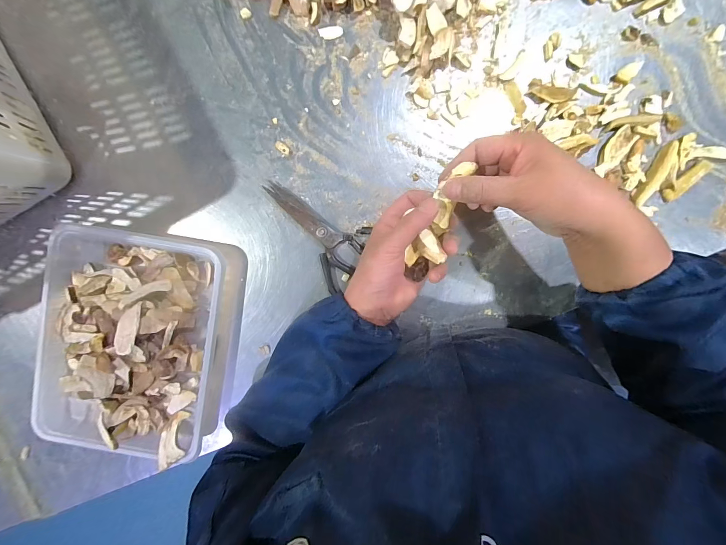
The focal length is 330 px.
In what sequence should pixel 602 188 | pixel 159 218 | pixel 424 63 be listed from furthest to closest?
pixel 159 218 → pixel 424 63 → pixel 602 188

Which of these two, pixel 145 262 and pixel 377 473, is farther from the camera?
pixel 145 262

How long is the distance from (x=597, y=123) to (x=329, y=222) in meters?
0.322

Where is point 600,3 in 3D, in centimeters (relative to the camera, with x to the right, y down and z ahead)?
(26.4, -29.9, 36.7)

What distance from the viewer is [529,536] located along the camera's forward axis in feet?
0.511

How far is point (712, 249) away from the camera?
0.387 metres

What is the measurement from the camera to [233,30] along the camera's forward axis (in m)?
0.387

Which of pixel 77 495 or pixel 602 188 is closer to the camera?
pixel 602 188

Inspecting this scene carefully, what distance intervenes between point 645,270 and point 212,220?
1.420ft

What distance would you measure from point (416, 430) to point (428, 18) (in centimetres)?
39.8

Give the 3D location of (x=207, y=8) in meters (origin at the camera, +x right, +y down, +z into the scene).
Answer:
(-0.181, -0.307, 0.385)

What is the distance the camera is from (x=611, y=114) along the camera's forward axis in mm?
368

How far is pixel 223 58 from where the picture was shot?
1.270 feet

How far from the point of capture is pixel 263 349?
0.409 metres

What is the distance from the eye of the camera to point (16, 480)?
450 mm

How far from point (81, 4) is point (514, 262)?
1.942ft

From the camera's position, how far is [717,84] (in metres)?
0.370

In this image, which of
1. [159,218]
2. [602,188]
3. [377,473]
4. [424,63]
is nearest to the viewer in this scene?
[377,473]

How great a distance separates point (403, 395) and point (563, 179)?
0.686 ft

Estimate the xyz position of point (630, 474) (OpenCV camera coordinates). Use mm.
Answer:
(138, 104, 171)

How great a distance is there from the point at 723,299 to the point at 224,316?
0.472 m

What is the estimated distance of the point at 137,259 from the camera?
1.307 feet

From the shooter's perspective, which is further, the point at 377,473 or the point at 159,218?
the point at 159,218
